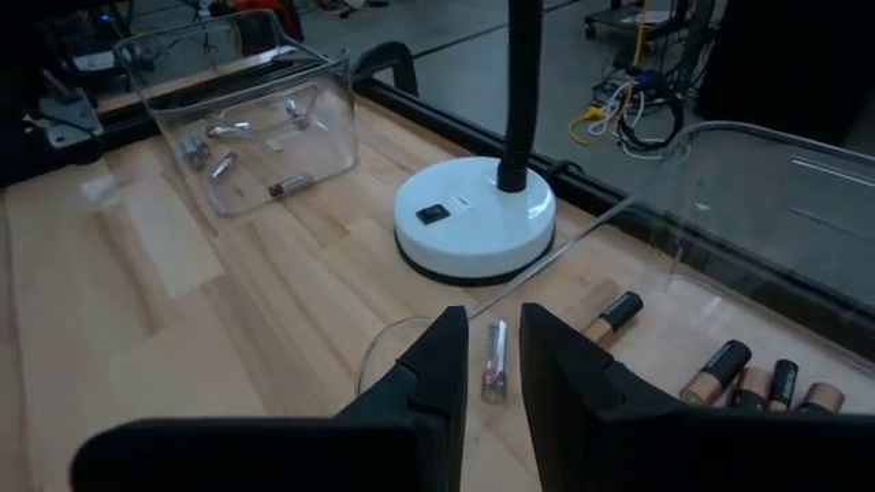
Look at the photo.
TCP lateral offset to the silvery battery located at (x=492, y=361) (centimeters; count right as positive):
+2
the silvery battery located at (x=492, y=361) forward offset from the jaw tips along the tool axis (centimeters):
12
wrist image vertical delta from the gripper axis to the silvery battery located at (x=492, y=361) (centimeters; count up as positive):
-10
